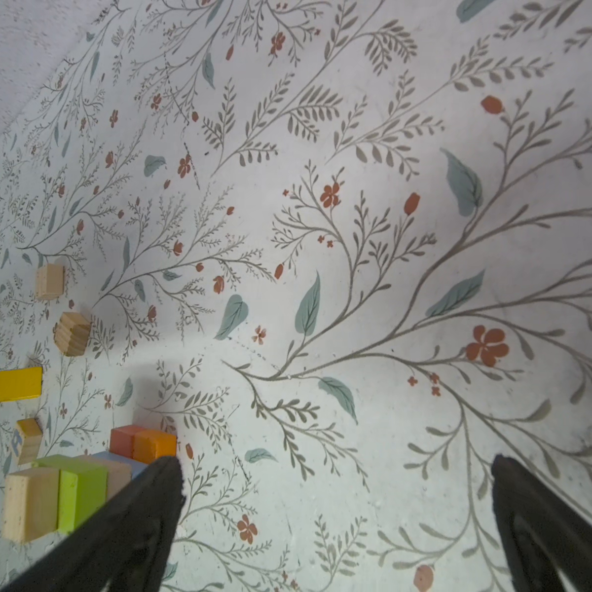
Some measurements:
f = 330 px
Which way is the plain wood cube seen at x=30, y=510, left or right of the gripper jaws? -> left
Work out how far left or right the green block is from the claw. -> left by 0.136 metres
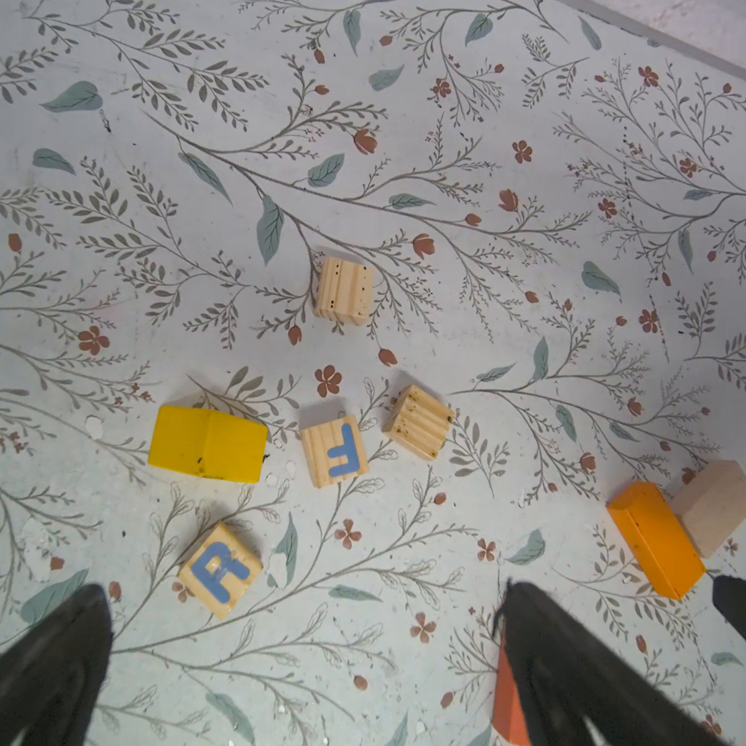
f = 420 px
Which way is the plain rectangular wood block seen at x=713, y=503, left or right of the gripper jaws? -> right
